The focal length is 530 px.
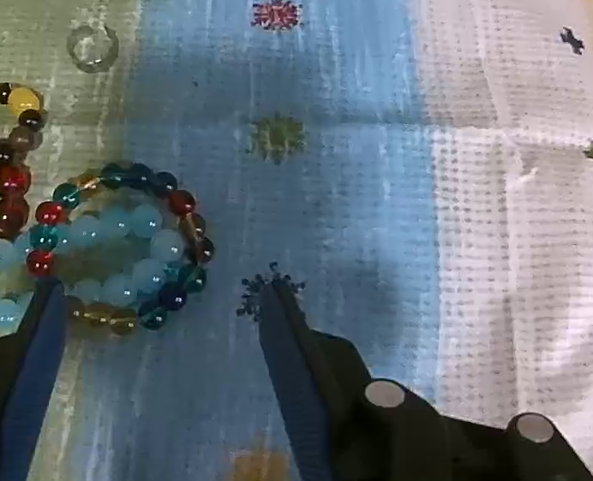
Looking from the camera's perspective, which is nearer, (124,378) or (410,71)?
(124,378)

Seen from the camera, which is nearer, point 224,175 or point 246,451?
point 246,451

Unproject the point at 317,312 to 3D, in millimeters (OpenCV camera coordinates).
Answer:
(7, 24, 175)

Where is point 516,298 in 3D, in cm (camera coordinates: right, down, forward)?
(8.2, 2.3, 18.2)

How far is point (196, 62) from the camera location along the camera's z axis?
0.199 meters

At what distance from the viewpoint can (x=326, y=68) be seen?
20.2cm

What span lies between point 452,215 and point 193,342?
10.2cm

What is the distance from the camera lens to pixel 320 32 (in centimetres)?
20.7

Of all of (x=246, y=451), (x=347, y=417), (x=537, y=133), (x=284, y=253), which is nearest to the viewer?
(x=347, y=417)

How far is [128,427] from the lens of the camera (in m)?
0.158

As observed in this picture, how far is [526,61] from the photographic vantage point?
21.2cm

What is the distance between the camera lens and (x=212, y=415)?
162mm

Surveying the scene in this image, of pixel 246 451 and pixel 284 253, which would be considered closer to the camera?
pixel 246 451

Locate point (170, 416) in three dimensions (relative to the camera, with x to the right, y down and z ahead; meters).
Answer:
(-0.038, 0.058, 0.160)

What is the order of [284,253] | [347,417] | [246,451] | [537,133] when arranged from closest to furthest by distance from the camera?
1. [347,417]
2. [246,451]
3. [284,253]
4. [537,133]

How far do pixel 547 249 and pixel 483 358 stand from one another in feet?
0.161

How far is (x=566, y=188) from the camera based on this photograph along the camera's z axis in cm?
19.6

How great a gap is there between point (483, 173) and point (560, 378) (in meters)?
0.083

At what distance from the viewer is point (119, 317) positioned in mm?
165

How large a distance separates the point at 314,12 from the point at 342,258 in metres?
0.106

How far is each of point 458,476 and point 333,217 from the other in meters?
0.117

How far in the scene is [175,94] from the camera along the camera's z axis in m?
0.194

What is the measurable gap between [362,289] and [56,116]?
0.438ft
